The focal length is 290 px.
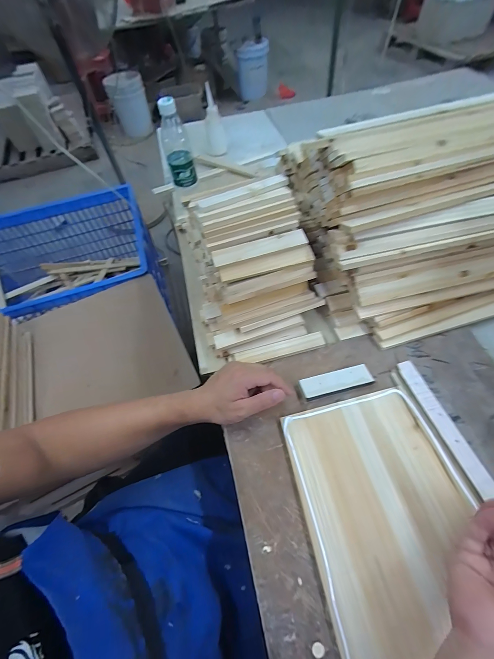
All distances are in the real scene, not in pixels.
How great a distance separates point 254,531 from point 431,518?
0.21 m

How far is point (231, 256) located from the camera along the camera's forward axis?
0.44m

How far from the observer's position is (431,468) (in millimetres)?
377

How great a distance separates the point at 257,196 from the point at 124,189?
1.15 metres

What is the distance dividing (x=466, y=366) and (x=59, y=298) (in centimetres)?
116.3

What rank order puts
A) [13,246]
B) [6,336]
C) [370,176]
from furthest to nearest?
[13,246] → [6,336] → [370,176]

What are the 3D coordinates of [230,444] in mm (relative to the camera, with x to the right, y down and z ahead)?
(-24, 168, 421)

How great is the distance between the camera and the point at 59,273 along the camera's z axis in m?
1.49

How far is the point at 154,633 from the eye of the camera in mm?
328

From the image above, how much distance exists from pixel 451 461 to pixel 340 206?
386 mm

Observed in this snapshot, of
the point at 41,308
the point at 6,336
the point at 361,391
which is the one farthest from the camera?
the point at 41,308

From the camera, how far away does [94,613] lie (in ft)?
0.83

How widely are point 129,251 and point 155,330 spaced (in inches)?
32.16

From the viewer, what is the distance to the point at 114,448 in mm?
397

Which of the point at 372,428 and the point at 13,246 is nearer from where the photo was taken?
the point at 372,428

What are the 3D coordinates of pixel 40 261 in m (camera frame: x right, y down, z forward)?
(-1.066, -0.352, 1.481)

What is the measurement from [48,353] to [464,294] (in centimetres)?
115.2

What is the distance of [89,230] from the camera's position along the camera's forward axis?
1.45m

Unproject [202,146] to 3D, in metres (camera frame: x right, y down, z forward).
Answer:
(-0.182, -0.758, 1.185)

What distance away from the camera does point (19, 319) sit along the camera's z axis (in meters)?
1.07

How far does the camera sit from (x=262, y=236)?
1.501 ft

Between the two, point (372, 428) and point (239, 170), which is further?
point (239, 170)

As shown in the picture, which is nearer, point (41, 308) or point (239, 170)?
point (239, 170)
